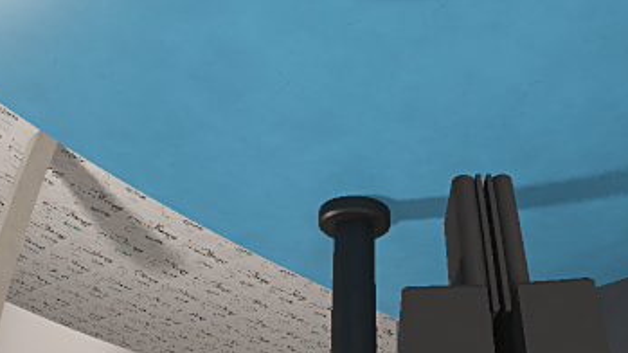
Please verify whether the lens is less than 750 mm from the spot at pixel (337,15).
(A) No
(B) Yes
B
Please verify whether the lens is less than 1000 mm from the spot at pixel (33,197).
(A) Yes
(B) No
B
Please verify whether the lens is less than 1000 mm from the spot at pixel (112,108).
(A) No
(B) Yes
B
